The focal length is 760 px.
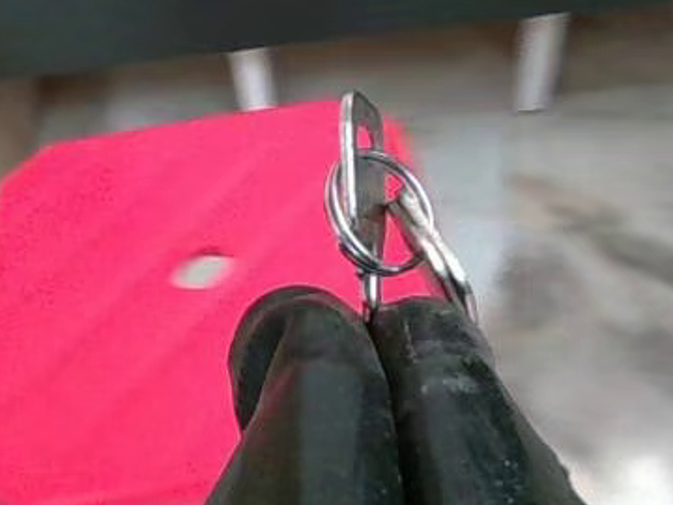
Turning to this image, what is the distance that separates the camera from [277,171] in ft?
1.46

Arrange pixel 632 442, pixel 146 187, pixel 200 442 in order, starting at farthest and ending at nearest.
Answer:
pixel 632 442 > pixel 146 187 > pixel 200 442

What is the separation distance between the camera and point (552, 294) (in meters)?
0.89

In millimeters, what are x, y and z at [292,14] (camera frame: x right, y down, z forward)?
(-50, -268, 865)

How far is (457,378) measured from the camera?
6.8 cm

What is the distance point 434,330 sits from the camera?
78 millimetres

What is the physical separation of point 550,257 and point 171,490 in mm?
692

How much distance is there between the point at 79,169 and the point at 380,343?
0.42 meters

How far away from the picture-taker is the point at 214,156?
0.46m

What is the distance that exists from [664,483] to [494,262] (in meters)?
0.31

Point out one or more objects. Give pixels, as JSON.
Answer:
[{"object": "keys", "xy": [378, 206]}]

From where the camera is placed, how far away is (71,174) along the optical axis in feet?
1.51

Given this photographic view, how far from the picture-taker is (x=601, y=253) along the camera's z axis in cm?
91.9

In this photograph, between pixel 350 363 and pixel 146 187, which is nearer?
pixel 350 363

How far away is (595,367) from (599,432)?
0.253 feet

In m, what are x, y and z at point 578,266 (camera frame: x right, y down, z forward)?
(0.289, 0.017, 0.910)

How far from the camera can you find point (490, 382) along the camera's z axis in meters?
0.07

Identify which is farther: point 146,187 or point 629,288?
point 629,288
